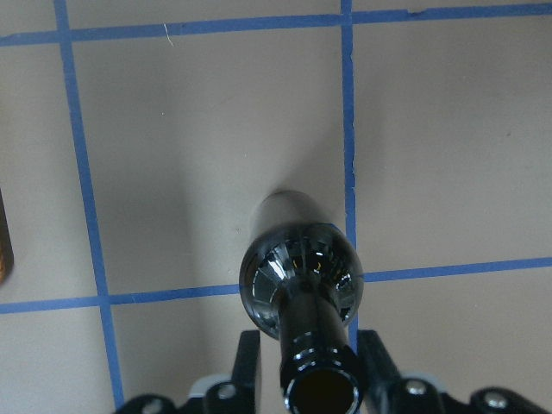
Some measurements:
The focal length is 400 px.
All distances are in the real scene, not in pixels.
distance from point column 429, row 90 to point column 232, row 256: 23.7 centimeters
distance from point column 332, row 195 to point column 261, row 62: 13.5 centimeters
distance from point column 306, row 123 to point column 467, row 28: 16.5 centimeters
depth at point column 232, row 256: 38.0 centimeters
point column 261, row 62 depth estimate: 34.8 centimeters
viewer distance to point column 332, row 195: 37.4 centimeters
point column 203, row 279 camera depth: 38.3 centimeters
